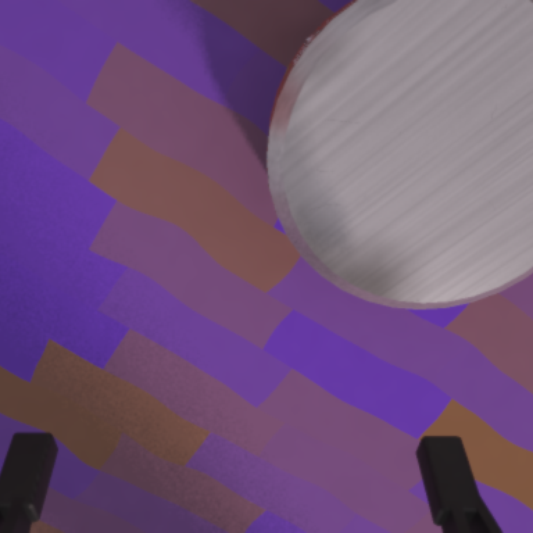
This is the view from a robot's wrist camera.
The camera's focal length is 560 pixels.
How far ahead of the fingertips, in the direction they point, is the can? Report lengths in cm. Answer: 5.3
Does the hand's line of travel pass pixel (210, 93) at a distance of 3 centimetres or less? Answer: no
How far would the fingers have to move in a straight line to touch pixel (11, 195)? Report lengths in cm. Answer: 11.4
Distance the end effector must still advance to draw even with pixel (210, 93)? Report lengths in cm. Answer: 9.2
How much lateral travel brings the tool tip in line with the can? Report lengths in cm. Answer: right: 4.7
